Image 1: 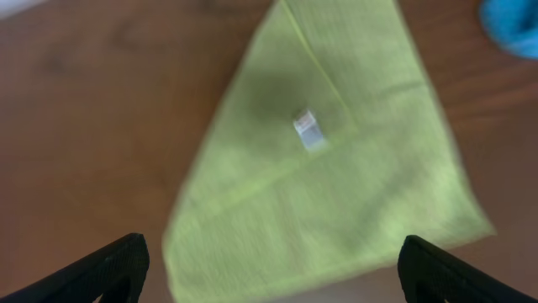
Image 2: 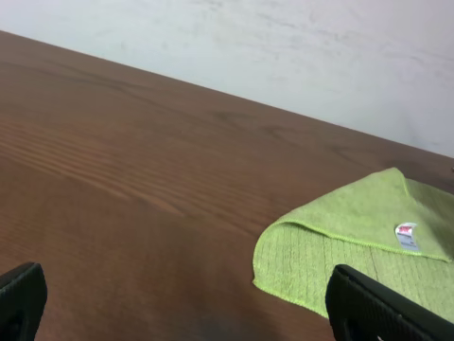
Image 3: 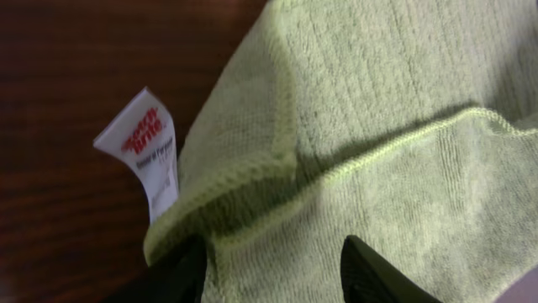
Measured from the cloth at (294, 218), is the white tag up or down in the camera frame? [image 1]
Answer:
up
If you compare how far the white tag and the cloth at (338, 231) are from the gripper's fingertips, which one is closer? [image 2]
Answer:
cloth
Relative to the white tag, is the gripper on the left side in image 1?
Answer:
Yes.
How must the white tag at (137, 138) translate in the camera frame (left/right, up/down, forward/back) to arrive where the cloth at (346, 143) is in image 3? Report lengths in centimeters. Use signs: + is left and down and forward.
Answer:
-8.0, 0.0, 4.1
